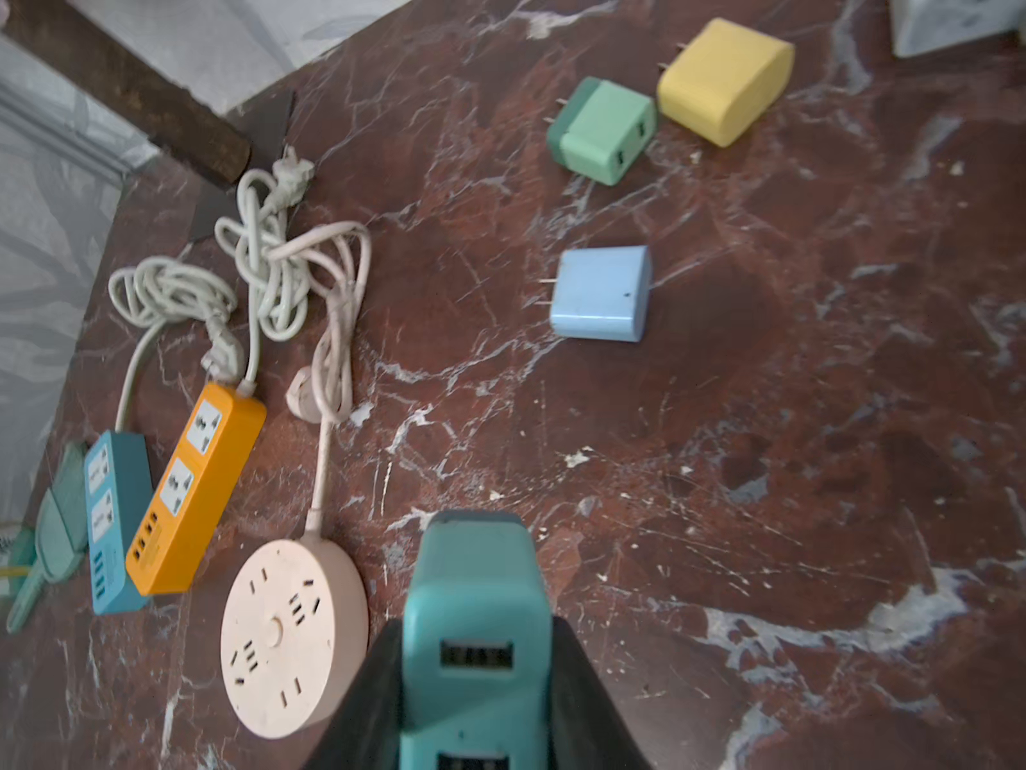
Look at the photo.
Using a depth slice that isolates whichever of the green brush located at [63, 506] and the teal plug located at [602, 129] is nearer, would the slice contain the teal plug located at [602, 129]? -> yes
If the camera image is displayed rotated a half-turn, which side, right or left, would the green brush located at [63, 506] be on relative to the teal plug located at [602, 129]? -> right
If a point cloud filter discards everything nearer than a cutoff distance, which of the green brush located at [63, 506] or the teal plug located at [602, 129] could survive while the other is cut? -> the green brush
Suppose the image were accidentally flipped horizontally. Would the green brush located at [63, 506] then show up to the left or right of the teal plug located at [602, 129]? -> right
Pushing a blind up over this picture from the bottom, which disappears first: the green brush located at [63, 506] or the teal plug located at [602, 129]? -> the green brush
